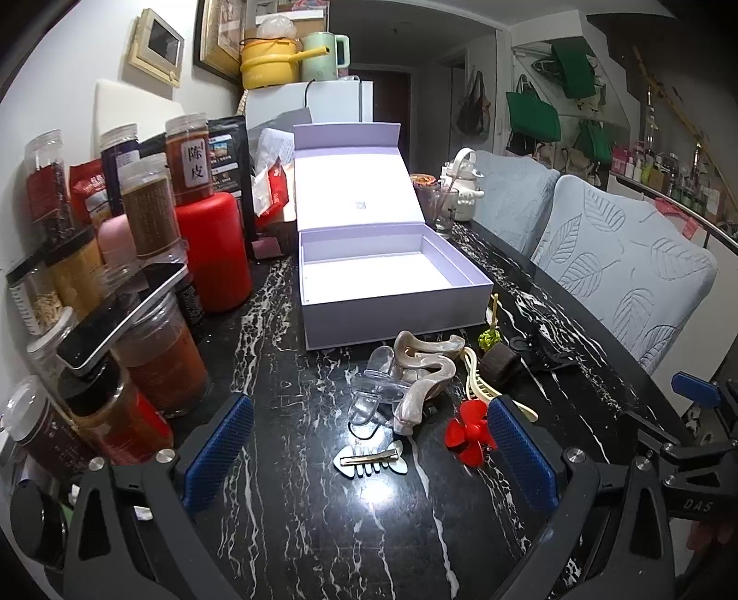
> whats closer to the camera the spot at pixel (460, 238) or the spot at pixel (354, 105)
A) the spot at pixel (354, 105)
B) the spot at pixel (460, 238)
B
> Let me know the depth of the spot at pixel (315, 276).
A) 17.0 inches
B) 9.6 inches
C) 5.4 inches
A
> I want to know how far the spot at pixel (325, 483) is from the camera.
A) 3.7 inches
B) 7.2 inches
B
